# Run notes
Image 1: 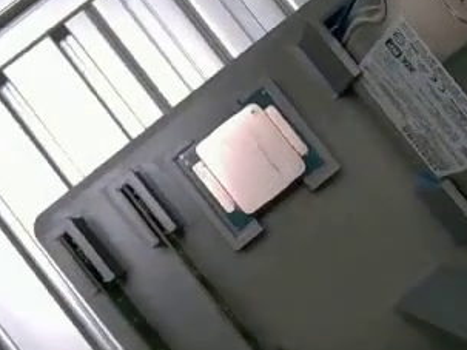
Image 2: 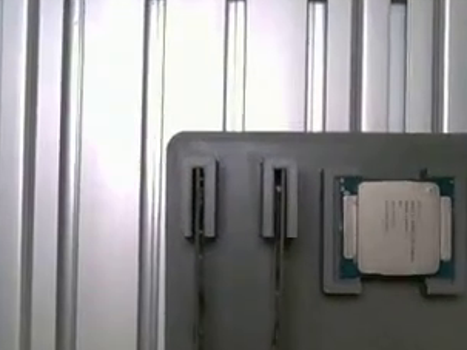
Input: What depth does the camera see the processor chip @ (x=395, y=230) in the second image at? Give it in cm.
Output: 27.3
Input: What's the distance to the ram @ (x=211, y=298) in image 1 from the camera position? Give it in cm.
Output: 29.2
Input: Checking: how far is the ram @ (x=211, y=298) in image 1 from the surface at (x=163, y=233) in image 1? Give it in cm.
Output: 4.1
